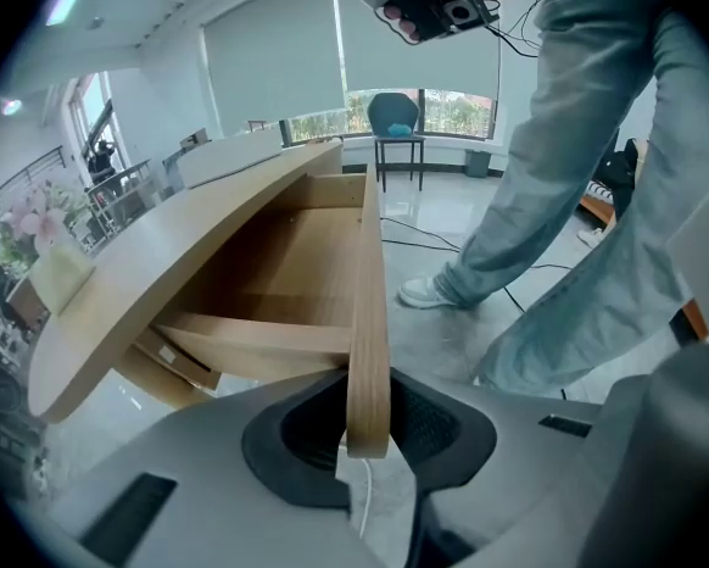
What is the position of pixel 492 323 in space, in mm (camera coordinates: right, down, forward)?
(431, 126, 486)

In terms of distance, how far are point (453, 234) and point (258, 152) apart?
89.1 centimetres

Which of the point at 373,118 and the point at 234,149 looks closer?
the point at 234,149

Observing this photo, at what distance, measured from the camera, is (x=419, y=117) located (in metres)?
1.598

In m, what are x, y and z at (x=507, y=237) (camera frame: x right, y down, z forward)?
(0.307, -0.094, 0.298)

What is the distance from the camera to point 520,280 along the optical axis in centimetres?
58.3

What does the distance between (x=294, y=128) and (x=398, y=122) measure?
144.8 cm

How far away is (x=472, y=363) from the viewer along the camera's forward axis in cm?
42.3

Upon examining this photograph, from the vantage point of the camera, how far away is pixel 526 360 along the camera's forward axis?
9.23 inches

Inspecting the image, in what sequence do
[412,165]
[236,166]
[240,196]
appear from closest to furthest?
[240,196], [236,166], [412,165]

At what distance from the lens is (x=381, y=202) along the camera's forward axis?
3.991 feet

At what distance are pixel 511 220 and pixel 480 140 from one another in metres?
2.457

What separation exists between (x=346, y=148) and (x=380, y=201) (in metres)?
1.137

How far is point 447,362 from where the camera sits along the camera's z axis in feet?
1.436

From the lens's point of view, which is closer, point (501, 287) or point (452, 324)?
point (501, 287)

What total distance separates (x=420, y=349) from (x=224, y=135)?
3322 millimetres

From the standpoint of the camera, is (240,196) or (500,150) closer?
(240,196)

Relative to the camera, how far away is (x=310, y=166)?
0.845 feet

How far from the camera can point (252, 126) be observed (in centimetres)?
152.3

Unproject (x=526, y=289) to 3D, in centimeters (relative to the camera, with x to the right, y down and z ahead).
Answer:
(66.4, 2.4, 55.1)

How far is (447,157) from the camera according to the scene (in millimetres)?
1674

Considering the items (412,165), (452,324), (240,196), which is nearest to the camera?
(240,196)

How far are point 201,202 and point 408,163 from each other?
2.169m
